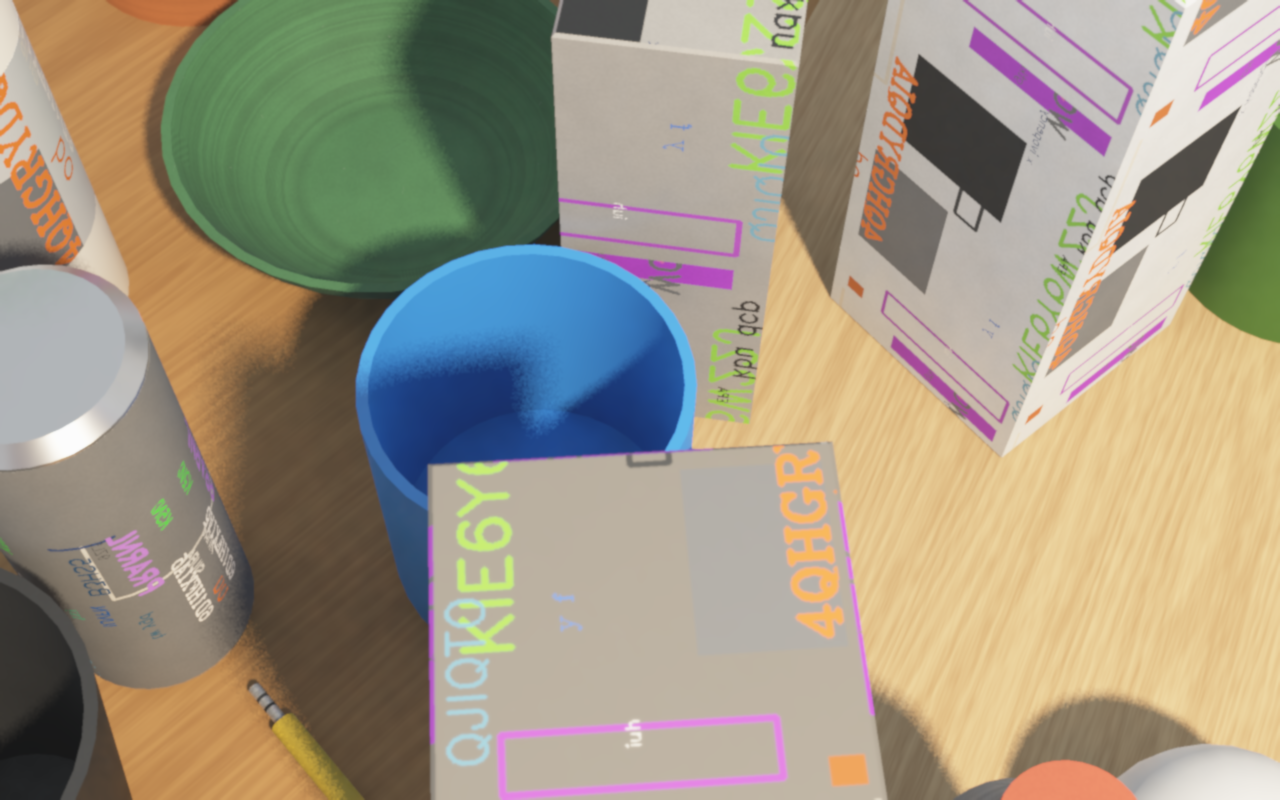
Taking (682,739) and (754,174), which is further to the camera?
(754,174)

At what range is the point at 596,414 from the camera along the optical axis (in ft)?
1.639

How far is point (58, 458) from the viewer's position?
1.153 ft

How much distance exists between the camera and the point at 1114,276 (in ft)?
1.460

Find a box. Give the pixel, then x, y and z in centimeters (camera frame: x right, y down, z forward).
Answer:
(681,162), at (1.0, -5.8, 40.5)

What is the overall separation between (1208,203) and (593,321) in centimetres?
17.2

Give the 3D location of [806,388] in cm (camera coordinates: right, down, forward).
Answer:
(5.1, -0.4, 51.4)

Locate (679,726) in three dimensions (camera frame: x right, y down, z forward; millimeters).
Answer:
(6, 50, 253)

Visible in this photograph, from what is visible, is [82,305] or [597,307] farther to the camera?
[597,307]

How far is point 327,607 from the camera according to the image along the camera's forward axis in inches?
18.73

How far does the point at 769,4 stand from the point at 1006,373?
5.71 inches

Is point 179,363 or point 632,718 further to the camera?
point 179,363

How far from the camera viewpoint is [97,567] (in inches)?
15.47

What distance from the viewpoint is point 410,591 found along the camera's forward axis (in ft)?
1.527

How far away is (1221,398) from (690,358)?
19.2 cm

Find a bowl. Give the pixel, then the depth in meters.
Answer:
[366,136], 0.560 meters

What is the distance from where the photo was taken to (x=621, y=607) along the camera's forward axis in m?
0.263

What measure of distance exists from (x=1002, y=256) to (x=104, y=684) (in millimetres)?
272

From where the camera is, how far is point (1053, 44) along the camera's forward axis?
37.8 centimetres
